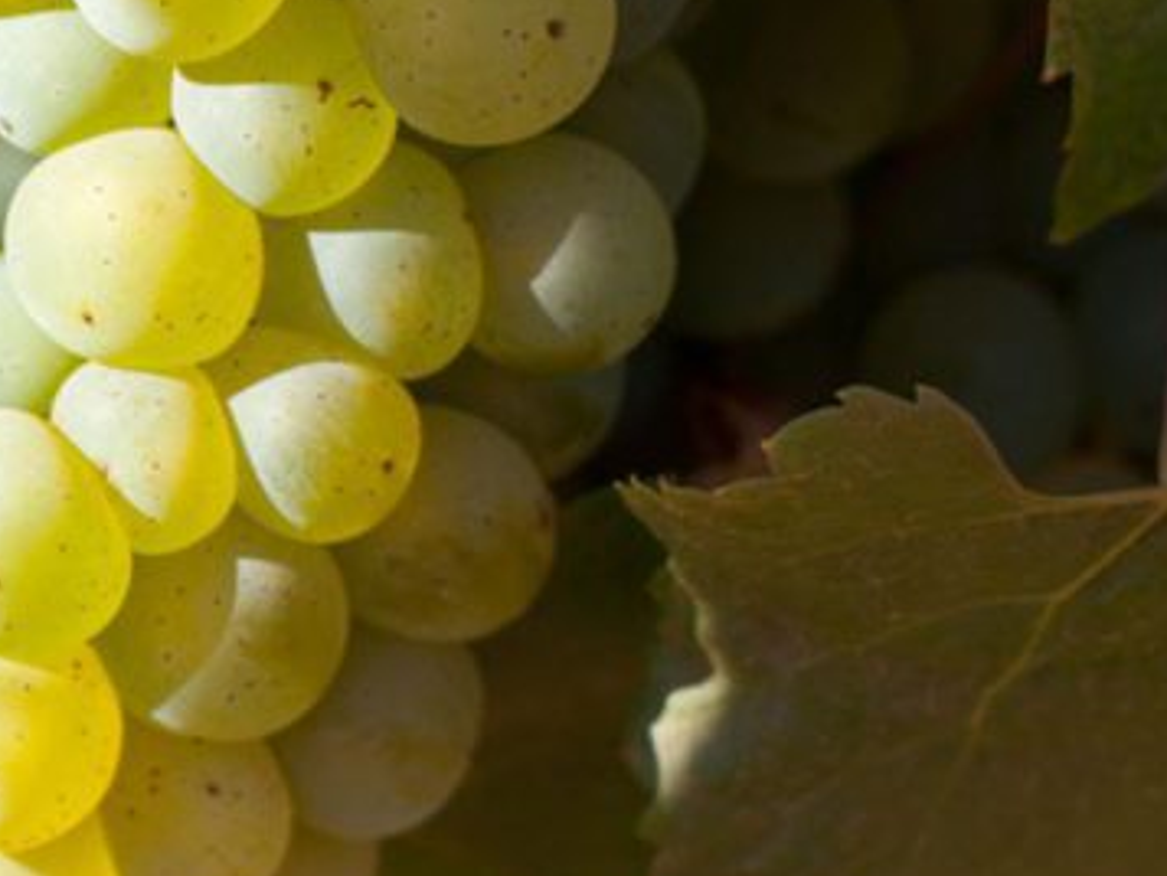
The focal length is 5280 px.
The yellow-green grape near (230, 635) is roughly 1.3 cm across.
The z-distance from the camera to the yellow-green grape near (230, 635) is 28.5 cm.
